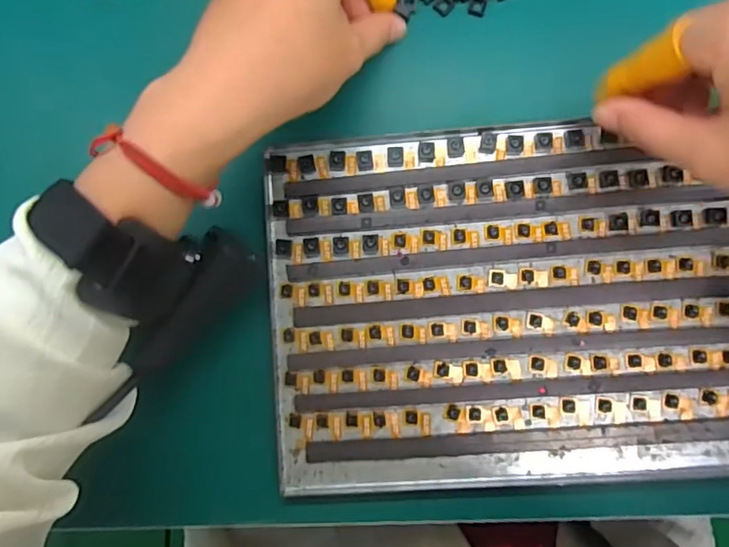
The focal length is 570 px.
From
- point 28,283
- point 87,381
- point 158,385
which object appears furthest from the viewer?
point 158,385

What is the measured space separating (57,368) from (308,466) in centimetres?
13.7

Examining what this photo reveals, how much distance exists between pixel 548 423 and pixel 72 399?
8.64 inches

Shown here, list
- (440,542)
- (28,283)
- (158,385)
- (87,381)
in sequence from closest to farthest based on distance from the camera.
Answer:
(28,283), (87,381), (158,385), (440,542)

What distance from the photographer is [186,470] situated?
29.4cm

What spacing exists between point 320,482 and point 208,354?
0.286 feet

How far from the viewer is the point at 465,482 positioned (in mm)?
296

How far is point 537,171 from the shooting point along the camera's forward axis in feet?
0.971

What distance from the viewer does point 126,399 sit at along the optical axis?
0.895 ft

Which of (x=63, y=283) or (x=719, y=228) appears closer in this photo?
(x=63, y=283)

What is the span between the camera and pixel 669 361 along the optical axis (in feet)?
0.948

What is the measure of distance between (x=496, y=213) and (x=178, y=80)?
0.547ft

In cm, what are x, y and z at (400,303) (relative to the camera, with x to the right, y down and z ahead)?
(1.8, 1.5, 29.8)

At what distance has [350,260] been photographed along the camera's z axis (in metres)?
0.300

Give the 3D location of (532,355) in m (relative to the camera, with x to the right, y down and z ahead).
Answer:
(0.085, 0.041, 0.293)

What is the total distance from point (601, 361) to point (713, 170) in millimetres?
117

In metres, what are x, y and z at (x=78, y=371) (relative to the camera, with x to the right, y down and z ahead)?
(-0.111, 0.038, 0.222)

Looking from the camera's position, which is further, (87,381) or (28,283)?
(87,381)

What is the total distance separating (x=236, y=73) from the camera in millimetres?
219

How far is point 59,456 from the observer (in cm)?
23.9

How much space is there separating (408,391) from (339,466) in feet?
0.174

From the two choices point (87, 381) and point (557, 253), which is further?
point (557, 253)

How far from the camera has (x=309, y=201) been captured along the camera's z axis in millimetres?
301
